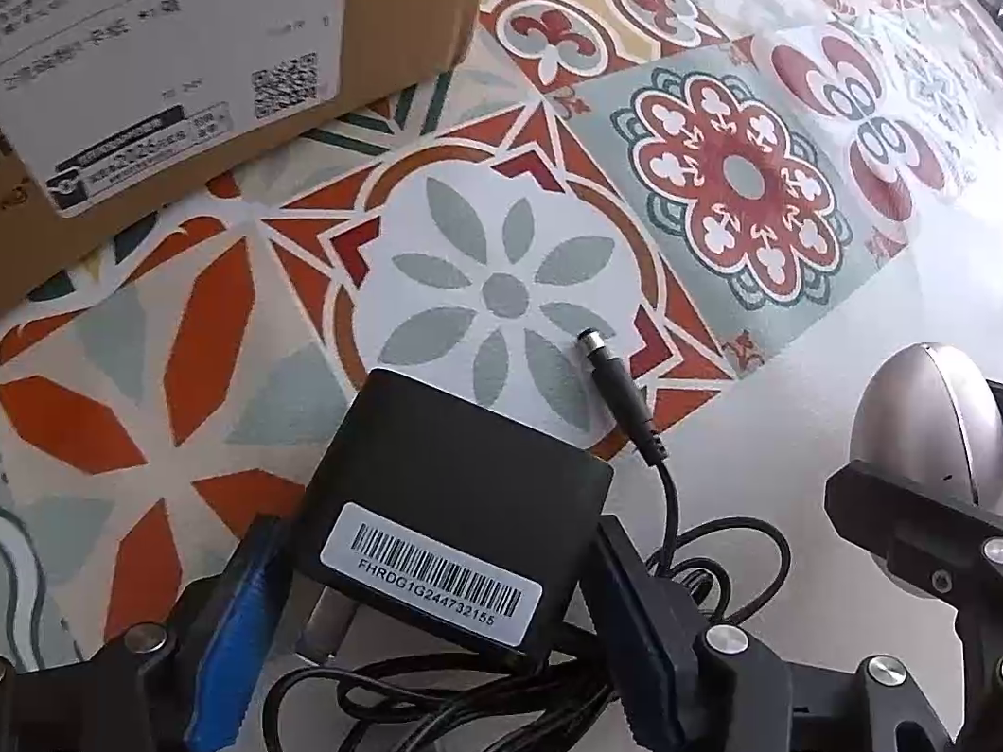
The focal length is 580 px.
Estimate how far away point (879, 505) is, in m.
0.09
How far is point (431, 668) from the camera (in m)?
0.12
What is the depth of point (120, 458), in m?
0.13
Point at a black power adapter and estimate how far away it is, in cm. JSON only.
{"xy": [448, 515], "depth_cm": 9.9}
